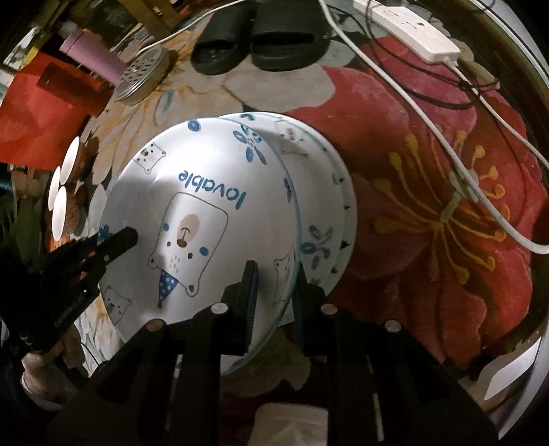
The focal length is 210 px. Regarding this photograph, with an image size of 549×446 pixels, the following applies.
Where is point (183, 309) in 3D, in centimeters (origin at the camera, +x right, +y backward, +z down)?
(-6.6, -13.9, 6.8)

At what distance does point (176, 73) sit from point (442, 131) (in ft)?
1.311

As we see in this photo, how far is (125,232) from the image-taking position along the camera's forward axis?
5.92 inches

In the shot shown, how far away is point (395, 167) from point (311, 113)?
0.102 metres

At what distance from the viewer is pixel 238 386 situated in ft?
0.579

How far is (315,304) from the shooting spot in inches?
3.23

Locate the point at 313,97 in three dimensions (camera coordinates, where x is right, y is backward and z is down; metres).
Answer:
(0.047, -0.202, -0.134)

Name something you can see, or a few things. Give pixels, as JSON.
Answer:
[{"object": "white power strip", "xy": [408, 29]}]

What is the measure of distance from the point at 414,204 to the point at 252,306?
0.167 metres

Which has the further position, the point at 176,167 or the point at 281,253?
the point at 176,167

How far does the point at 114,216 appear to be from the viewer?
0.518ft

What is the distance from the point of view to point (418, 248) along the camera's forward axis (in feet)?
0.512

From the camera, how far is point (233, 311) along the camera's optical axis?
0.079m

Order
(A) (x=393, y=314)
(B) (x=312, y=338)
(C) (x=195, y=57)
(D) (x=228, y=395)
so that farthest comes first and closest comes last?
(C) (x=195, y=57)
(D) (x=228, y=395)
(A) (x=393, y=314)
(B) (x=312, y=338)

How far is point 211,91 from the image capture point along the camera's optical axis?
0.242 metres

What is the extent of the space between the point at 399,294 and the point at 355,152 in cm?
13.9

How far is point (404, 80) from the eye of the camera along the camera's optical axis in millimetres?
175

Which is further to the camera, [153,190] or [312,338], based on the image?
[153,190]
